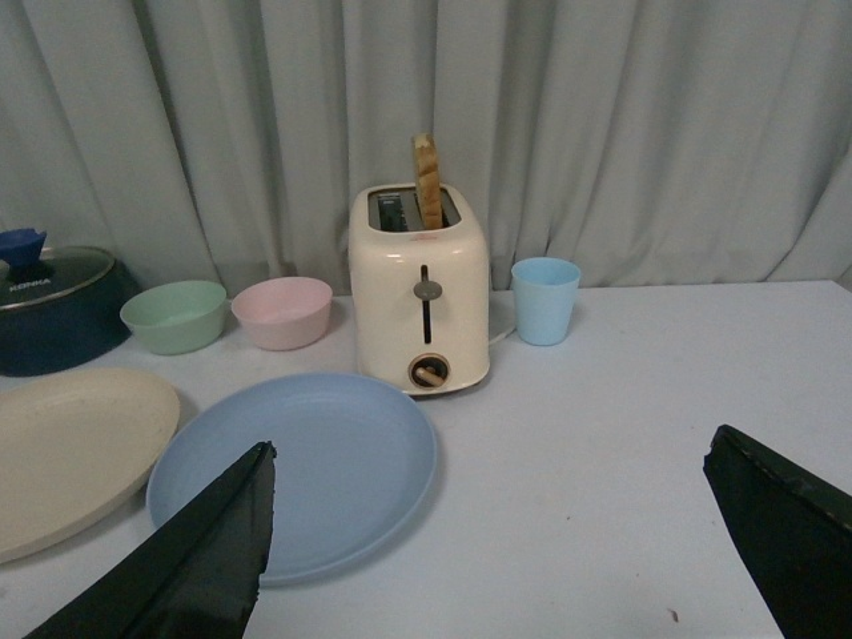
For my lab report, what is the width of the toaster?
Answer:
Just about 12.7 cm.
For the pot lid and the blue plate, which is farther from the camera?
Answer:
The pot lid is farther.
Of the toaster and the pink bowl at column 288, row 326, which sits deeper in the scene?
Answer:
The pink bowl is more distant.
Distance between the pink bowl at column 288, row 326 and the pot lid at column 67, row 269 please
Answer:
About 27.1 cm apart.
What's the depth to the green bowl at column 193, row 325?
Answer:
Close to 60.1 cm.
